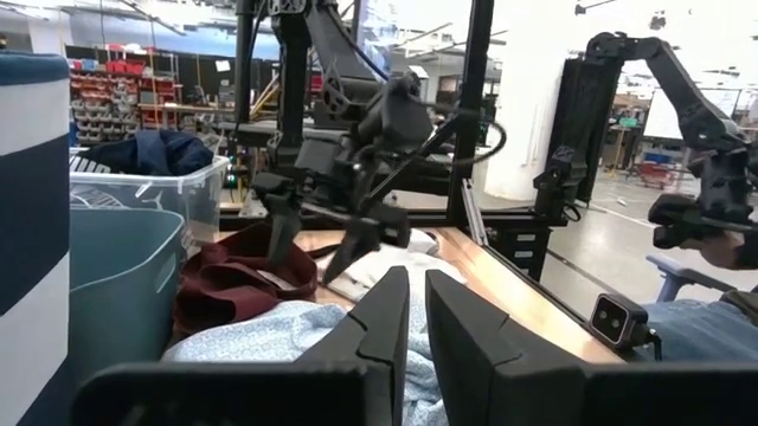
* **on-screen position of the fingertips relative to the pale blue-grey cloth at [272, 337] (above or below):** above
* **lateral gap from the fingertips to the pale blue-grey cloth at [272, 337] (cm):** 10.4 left
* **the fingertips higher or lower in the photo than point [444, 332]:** higher
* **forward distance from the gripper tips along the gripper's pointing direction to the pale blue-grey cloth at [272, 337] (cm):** 17.3
